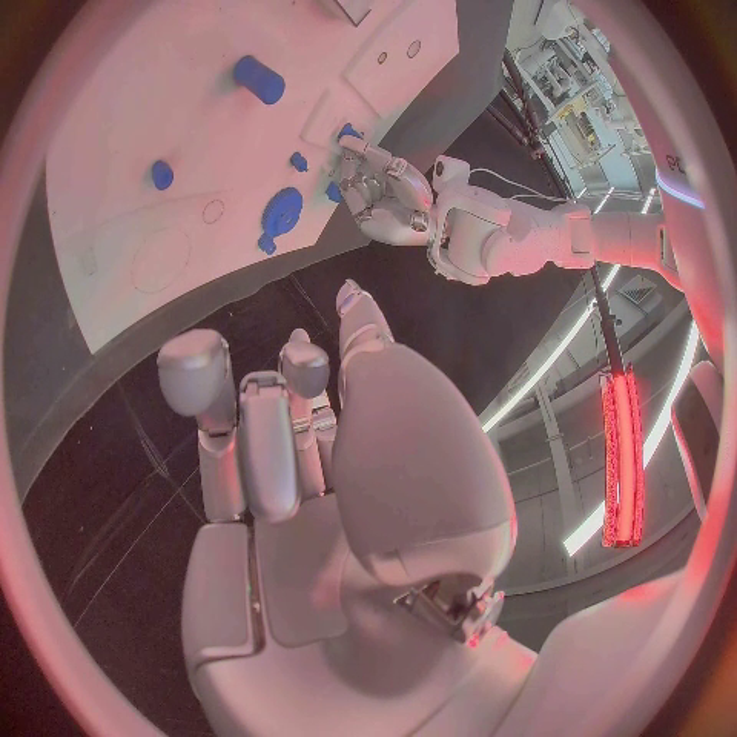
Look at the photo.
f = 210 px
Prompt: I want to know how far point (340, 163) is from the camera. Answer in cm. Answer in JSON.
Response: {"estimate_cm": 24.5}

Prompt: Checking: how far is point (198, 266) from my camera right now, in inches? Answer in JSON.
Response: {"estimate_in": 7.1}

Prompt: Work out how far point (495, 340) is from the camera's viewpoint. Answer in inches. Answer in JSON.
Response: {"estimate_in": 42.0}

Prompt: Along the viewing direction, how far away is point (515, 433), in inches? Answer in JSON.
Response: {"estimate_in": 86.2}

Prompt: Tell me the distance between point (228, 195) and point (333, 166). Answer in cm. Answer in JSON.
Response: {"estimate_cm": 16.1}

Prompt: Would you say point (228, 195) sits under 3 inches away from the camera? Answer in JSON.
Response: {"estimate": false}

